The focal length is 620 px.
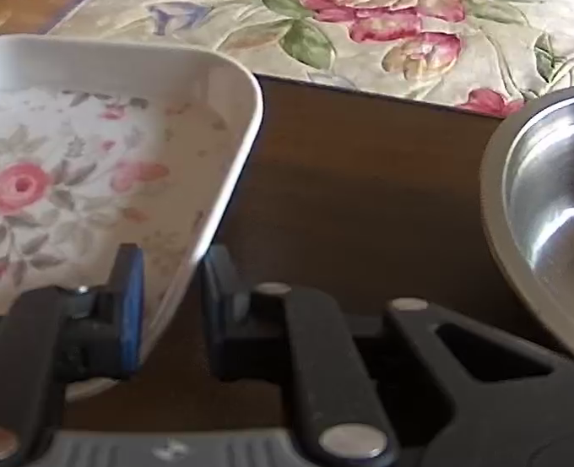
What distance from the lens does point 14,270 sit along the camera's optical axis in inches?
5.49

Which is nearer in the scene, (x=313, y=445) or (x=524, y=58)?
(x=313, y=445)

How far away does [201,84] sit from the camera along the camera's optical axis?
0.168m

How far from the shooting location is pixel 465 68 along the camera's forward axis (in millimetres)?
667

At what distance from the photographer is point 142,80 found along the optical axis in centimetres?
17.0

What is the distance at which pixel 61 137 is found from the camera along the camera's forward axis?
0.541ft

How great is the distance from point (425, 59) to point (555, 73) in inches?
6.33

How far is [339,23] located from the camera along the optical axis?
733 mm

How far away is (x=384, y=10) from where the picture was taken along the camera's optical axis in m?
0.756

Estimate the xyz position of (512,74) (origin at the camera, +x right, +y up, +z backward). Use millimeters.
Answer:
(268, 171, -659)

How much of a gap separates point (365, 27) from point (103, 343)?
2.314ft

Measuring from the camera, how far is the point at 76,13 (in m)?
0.710

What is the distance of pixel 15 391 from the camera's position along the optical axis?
6.4 centimetres

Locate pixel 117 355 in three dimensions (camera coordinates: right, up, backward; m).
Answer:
(-0.025, -0.019, -0.090)

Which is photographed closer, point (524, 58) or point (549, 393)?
point (549, 393)

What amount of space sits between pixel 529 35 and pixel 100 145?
0.697 meters

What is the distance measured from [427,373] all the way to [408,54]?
0.660 meters

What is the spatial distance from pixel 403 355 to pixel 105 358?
44 mm

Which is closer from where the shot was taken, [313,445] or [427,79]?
[313,445]

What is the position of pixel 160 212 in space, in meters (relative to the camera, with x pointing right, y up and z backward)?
(-0.031, 0.005, -0.150)
